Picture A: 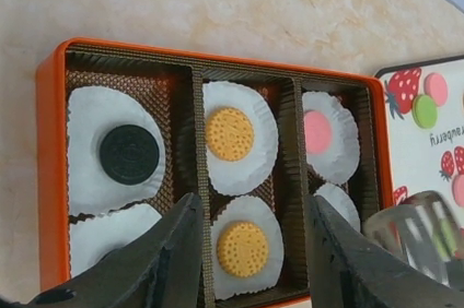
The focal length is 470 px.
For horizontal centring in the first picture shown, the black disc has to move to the right.
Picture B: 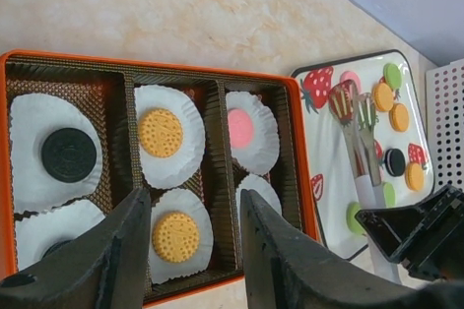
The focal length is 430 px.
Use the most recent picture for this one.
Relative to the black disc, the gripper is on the right.
